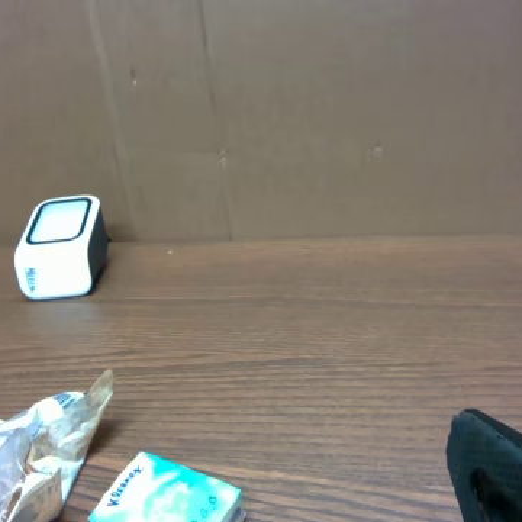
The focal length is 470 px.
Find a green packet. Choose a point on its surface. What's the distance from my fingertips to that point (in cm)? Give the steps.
Where the fingertips would meet: pixel (223, 431), depth ≈ 9.5 cm
Green packet: pixel (163, 492), depth ≈ 26.4 cm
Ahead = object depth − fingertip depth = 26.4 − 9.5 = 16.9 cm
Right of the fingertips ≈ -3.5 cm
Down from the fingertips ≈ 9.7 cm
Straight-line distance = √(ahead² + right² + down²) = √(16.9² + (-3.5)² + 9.7²) = 19.8 cm
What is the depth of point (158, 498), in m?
0.262
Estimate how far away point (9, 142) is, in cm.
68.3
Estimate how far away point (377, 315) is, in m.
0.446
